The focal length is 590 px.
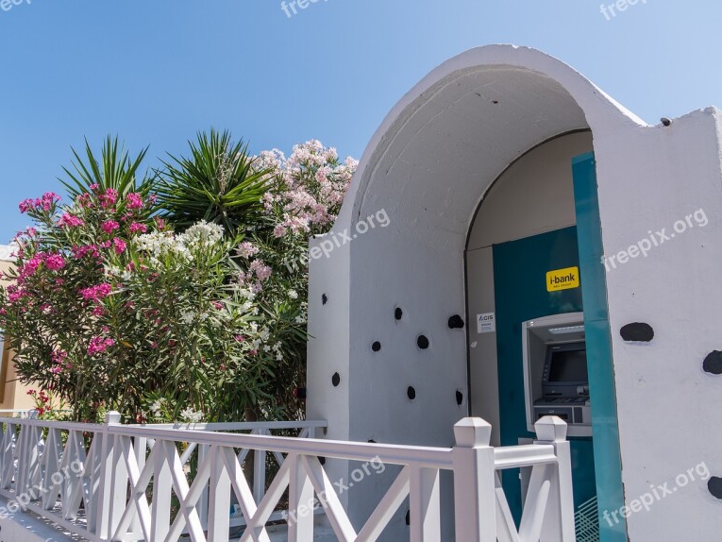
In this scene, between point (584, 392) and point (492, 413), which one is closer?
point (584, 392)

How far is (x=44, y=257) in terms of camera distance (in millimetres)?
5804

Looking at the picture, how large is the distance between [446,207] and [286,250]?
183cm

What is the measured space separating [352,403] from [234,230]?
2.91 metres

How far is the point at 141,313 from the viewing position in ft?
16.3

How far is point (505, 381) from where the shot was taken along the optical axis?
5.47m

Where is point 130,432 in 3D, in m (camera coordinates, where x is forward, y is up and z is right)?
(3.78, -1.04, -1.49)

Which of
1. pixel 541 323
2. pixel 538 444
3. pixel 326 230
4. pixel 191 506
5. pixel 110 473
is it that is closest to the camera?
pixel 538 444

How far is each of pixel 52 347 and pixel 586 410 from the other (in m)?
5.31

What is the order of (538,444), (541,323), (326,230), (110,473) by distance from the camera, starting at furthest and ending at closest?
(326,230) → (541,323) → (110,473) → (538,444)

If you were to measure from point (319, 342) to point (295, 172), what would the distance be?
2.88 meters

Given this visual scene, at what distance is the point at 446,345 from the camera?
5.71 m

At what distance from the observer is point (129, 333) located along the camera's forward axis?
532 cm

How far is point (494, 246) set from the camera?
579 centimetres

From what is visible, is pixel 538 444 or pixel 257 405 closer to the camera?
pixel 538 444

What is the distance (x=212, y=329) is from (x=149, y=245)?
88 centimetres

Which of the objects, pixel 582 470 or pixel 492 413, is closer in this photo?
pixel 582 470

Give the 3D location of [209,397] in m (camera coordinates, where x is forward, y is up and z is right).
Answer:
(5.03, -1.08, -1.31)

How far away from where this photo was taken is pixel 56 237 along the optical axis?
19.8 feet

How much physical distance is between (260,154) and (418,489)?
257 inches

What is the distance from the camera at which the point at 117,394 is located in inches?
233

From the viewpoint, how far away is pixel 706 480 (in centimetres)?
288

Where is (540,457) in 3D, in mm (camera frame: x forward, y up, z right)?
(2157, -685, 659)
